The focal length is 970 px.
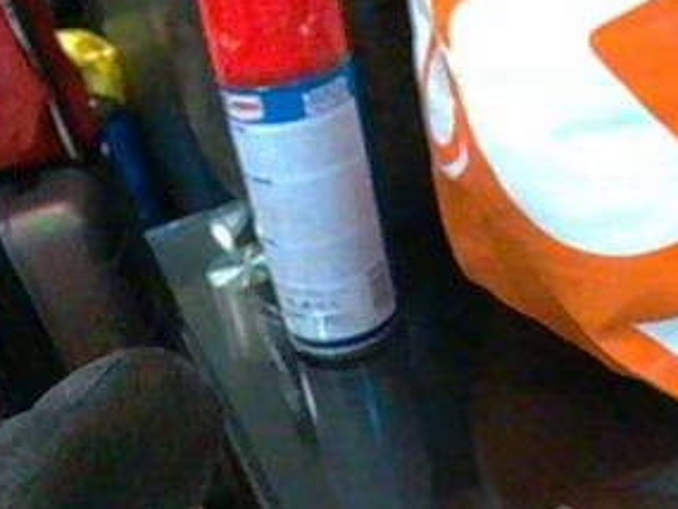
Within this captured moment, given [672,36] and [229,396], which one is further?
[229,396]

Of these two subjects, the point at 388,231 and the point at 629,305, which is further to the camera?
the point at 388,231

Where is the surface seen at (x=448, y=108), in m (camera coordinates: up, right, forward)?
(0.060, 0.046, 0.405)

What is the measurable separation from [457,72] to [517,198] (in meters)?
0.055

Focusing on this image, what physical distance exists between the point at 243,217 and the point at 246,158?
0.638ft

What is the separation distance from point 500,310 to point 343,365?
8.5 centimetres

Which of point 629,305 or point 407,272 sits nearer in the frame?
point 629,305

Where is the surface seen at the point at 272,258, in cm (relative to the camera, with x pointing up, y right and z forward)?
(-0.3, -3.1, 47.7)

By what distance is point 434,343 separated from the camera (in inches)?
18.90

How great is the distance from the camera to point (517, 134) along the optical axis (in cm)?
36.7

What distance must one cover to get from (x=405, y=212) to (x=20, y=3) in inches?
23.41

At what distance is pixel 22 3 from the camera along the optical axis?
0.960 metres

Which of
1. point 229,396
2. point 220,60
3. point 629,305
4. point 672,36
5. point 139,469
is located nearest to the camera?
point 139,469

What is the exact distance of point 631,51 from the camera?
13.10 inches

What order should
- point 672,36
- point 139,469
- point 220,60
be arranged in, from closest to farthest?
point 139,469 < point 672,36 < point 220,60

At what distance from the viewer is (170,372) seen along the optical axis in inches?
3.72

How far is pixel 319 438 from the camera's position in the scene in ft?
1.463

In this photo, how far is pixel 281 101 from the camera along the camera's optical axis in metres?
0.425

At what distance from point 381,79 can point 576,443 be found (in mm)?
205

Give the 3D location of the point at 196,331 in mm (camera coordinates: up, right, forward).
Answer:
(-45, -79, 550)

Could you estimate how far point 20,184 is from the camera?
98.5 cm

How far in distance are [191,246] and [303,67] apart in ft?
0.780

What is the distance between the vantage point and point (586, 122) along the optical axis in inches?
13.73
